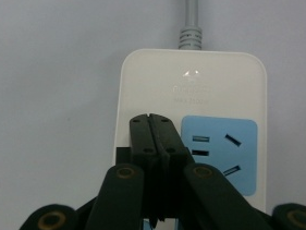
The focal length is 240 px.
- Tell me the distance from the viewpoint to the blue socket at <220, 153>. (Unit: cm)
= 11.2
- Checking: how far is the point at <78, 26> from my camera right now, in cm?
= 15.5
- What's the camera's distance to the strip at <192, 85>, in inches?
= 4.6
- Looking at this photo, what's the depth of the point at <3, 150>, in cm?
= 14.2
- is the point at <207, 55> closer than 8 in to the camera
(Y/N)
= Y
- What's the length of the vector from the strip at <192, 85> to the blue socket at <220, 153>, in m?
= 0.034
